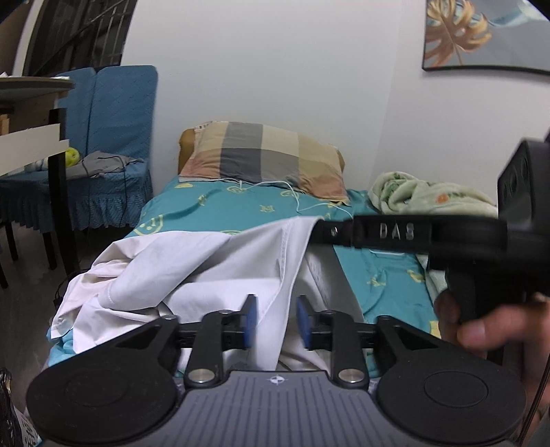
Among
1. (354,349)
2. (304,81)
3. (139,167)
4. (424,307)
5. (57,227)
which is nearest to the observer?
(354,349)

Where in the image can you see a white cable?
(297, 200)

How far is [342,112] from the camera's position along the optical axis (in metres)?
1.29

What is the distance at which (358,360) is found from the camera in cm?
6.8

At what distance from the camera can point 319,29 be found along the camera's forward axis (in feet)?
3.46

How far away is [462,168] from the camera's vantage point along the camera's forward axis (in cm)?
83.2

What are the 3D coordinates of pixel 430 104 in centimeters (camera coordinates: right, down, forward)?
(76.1, -67.4, 97.1)

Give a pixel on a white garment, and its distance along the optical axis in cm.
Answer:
[179,272], 21.5 cm

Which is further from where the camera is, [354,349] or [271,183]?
[271,183]

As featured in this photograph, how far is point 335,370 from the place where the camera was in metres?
0.06

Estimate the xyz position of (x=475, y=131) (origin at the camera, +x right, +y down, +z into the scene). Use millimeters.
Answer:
(808, -445, 737)

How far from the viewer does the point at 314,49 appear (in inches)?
43.63

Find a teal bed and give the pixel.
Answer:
(241, 210)

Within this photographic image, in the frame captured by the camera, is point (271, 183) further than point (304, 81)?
No

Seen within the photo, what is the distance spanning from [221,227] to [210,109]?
0.88 m

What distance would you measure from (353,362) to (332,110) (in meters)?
1.46

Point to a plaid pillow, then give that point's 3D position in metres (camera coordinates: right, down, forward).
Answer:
(265, 158), at (-0.049, -0.348, 1.054)

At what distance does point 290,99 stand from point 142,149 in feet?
2.69

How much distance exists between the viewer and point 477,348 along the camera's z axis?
0.307 ft

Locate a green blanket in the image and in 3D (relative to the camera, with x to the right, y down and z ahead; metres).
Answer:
(426, 196), at (0.445, -0.131, 0.662)

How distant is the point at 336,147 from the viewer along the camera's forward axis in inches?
50.07

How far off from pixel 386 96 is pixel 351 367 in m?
1.65
